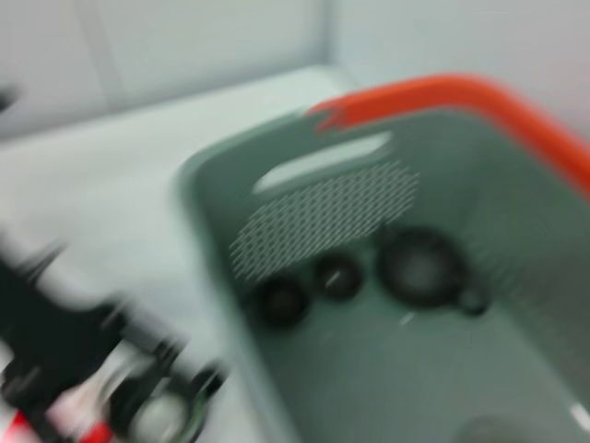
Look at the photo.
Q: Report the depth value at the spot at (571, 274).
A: approx. 414 mm
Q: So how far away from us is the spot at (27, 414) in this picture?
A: approx. 325 mm
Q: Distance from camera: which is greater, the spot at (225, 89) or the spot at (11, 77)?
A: the spot at (225, 89)
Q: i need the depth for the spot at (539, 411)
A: approx. 449 mm
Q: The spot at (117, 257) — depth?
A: approx. 527 mm
